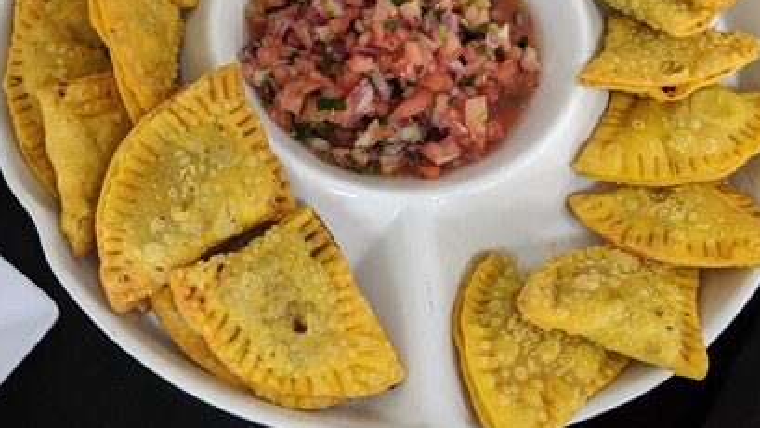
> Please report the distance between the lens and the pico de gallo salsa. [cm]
63.4 centimeters
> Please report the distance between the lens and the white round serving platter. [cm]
59.5 centimeters
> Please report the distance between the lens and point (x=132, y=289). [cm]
55.7 centimeters
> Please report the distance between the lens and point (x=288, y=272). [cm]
56.5 centimeters
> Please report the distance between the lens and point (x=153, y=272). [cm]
55.9 centimeters
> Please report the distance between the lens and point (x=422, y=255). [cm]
58.9 centimeters
